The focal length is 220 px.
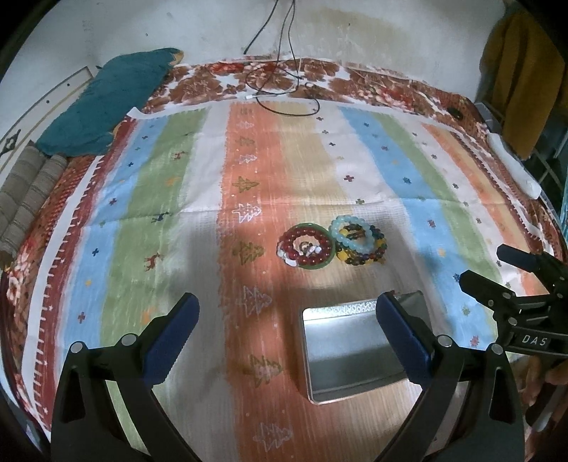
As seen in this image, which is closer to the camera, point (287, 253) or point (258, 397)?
point (258, 397)

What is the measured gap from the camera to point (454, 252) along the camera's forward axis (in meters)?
0.321

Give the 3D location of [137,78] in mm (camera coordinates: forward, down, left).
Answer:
(480, -551, 528)

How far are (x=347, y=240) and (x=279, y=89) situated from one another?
0.578 meters

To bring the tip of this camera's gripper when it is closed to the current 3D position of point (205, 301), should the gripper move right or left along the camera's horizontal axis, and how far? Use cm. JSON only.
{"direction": "left", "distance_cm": 10.0}

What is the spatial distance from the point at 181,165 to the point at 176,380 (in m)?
0.367

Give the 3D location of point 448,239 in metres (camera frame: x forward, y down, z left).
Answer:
(0.335, 0.009, -0.307)

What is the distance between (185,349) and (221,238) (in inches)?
6.15

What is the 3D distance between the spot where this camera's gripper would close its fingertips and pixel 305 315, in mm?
92

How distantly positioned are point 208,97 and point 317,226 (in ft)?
1.841

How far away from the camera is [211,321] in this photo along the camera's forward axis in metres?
0.230

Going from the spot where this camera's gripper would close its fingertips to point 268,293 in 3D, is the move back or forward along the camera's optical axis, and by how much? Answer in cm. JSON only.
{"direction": "forward", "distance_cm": 12.8}

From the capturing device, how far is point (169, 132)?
17.71 inches

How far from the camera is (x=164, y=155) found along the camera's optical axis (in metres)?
0.394

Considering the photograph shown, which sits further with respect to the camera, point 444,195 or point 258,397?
point 444,195

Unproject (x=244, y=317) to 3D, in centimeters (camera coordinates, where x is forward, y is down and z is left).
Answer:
(23.6, 9.5, 5.0)

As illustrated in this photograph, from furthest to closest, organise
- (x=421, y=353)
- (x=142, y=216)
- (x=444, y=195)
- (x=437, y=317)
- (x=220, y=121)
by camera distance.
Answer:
1. (x=220, y=121)
2. (x=444, y=195)
3. (x=142, y=216)
4. (x=437, y=317)
5. (x=421, y=353)

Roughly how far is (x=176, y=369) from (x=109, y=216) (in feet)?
0.969

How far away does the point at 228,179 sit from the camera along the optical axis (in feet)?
1.184

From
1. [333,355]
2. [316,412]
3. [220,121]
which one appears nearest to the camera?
[316,412]

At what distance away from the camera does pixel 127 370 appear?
0.159 ft

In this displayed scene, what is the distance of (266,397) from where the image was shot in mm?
186

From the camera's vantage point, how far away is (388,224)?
0.339 m

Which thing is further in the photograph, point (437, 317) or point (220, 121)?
point (220, 121)

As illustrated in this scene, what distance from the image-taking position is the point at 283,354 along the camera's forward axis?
0.218 metres

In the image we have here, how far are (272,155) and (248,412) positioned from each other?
420 mm

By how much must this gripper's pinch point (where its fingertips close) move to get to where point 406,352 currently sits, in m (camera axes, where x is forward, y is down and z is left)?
(-0.059, 0.015, -0.050)
